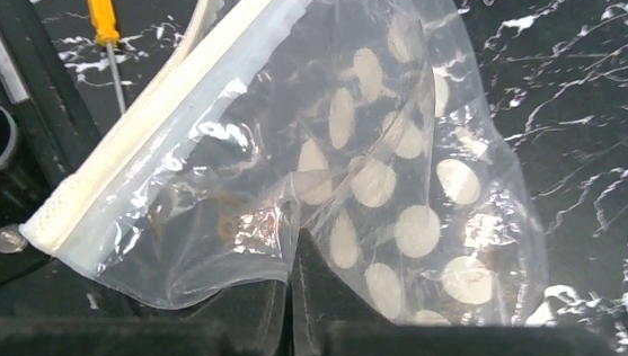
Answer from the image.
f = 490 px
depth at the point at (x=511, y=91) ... 38.9 centimeters
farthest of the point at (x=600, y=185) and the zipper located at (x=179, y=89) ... the point at (x=600, y=185)
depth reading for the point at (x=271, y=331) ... 7.5 centimeters
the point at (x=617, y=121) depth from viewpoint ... 38.5 centimeters
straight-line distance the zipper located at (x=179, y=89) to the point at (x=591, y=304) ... 32.1 centimeters
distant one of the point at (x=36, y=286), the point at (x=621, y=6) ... the point at (x=621, y=6)
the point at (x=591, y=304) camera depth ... 32.3 centimeters
